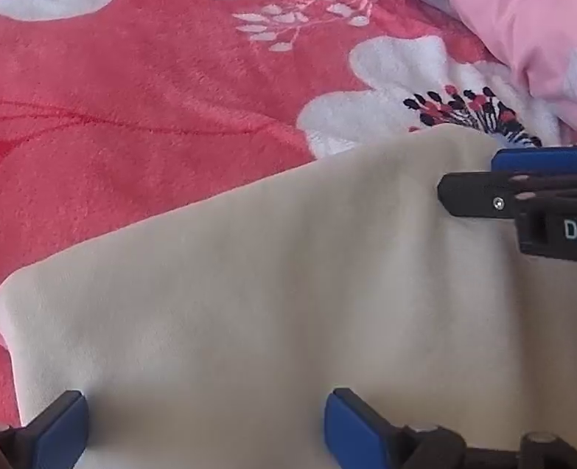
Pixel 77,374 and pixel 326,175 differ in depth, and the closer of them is pixel 77,374.
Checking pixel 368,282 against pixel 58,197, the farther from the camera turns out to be pixel 58,197.
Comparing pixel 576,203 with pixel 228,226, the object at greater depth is pixel 228,226.
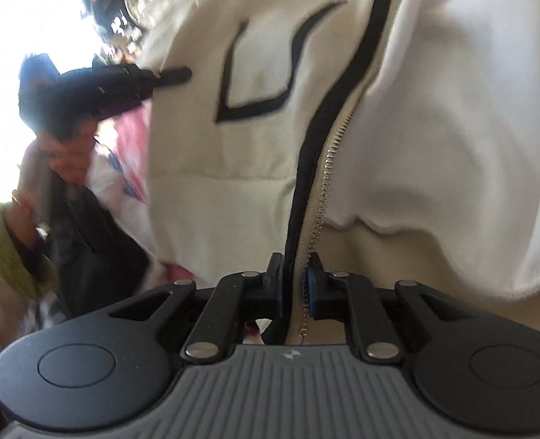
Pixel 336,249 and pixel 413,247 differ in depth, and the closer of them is pixel 413,247.
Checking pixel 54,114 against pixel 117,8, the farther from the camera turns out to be pixel 117,8.
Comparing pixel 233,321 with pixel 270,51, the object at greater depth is pixel 270,51.
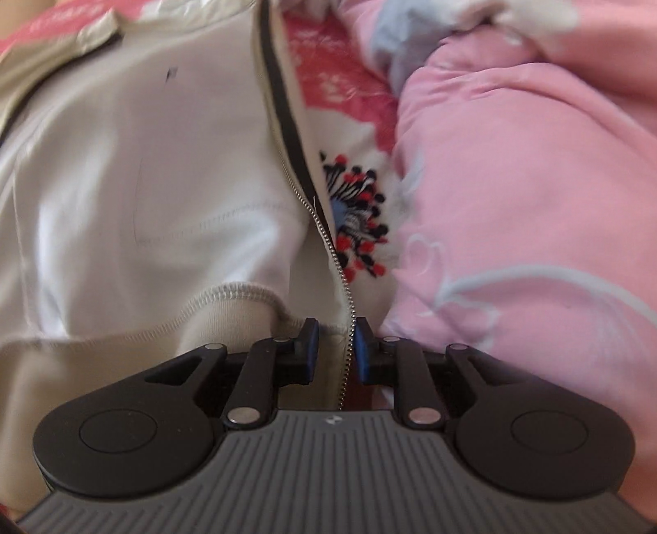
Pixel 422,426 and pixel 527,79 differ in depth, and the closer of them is pixel 422,426.
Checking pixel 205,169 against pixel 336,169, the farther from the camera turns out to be pixel 336,169.
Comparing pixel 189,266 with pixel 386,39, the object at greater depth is pixel 386,39.
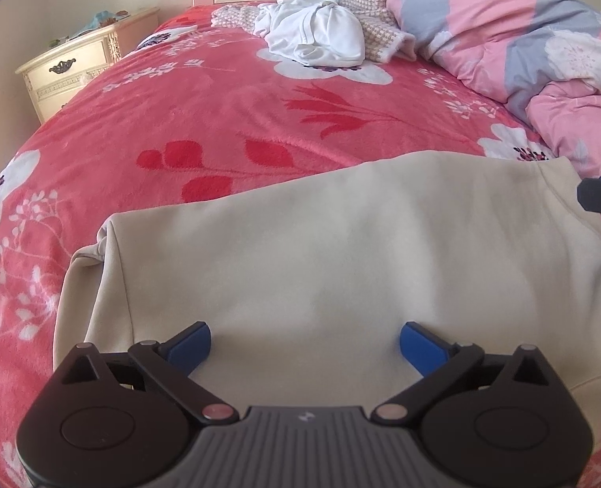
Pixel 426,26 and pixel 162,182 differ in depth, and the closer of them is pixel 162,182.
